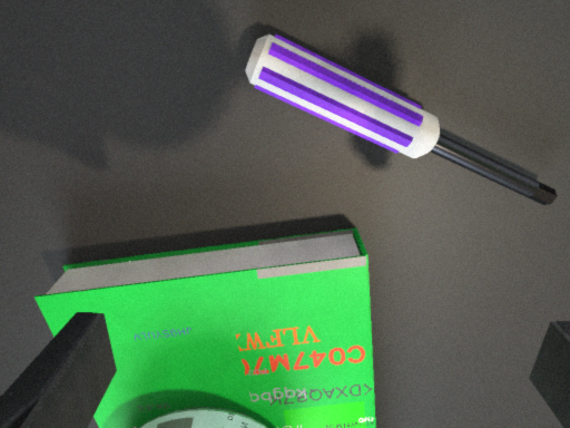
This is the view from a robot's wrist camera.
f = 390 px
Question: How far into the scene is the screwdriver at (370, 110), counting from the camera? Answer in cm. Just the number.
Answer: 13.4

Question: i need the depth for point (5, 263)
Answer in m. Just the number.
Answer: 0.176

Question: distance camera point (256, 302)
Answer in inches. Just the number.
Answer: 6.3

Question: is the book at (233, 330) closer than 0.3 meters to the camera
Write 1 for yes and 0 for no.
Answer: 1

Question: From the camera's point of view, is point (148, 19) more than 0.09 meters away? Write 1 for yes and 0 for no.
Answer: 1

